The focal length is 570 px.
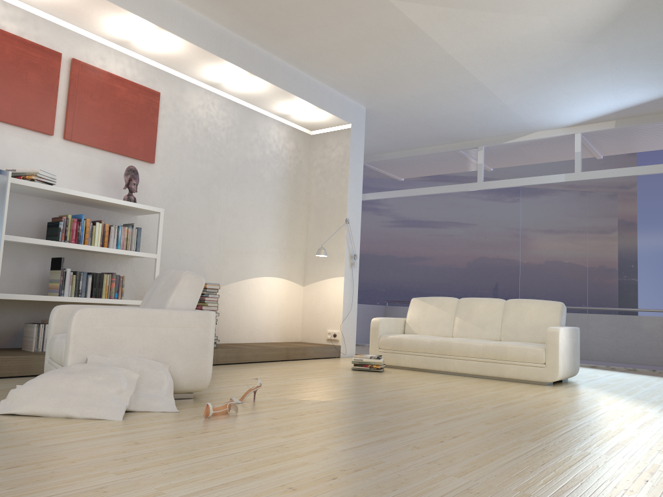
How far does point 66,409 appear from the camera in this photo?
299 centimetres

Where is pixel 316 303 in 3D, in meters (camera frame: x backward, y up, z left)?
(-8.03, -0.77, 0.20)

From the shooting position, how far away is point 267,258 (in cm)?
764

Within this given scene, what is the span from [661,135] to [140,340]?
836 cm

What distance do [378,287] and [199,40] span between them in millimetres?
9248

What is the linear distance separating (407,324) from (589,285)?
10.2 feet

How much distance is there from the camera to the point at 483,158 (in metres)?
9.59

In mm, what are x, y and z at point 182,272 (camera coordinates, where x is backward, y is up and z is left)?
(-3884, -160, 1009)

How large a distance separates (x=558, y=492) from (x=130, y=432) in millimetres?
1888

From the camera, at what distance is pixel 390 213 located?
47.4 feet

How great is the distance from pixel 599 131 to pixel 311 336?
5.31 m

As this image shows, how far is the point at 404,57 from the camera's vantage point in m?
6.66

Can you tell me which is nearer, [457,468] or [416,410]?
[457,468]

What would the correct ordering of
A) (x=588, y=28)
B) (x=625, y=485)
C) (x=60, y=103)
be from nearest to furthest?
(x=625, y=485) → (x=60, y=103) → (x=588, y=28)

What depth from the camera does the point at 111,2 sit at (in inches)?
200

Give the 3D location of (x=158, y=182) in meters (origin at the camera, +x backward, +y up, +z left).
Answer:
(-6.27, 0.73, 1.89)

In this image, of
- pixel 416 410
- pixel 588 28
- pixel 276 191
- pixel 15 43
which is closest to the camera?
pixel 416 410

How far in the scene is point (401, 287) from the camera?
14.3 metres

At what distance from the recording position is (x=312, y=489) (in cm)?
199

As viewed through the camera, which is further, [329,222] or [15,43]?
[329,222]

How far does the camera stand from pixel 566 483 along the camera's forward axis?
7.30 ft

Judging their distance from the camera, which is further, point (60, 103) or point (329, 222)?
point (329, 222)

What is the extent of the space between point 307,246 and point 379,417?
498 cm
